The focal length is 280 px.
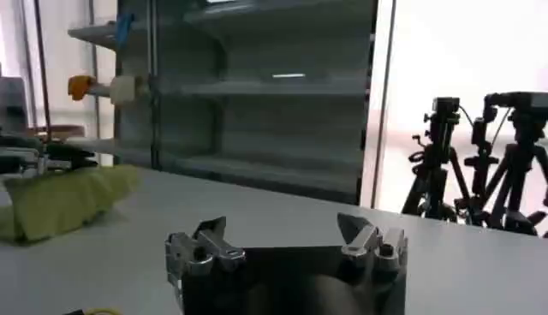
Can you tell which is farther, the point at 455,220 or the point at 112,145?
the point at 112,145

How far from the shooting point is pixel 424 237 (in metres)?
0.477

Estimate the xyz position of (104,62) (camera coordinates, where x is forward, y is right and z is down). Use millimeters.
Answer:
(2407, -1486, -864)

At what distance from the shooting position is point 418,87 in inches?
52.43

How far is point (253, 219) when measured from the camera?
1.740 ft

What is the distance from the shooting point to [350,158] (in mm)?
1392

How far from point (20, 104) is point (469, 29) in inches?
159.41

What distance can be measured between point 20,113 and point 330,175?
3.599 m

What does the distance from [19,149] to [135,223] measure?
7.75 inches

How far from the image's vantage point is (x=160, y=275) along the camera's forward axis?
349 millimetres

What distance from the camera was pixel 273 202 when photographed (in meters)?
0.628

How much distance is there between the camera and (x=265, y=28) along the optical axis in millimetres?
1422

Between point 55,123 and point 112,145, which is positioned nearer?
point 112,145

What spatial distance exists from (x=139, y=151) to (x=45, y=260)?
52.71 inches

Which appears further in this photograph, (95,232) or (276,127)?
(276,127)

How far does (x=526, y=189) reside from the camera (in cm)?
117.9

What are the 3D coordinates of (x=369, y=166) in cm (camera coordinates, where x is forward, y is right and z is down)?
(132.3, 42.9, 1.6)
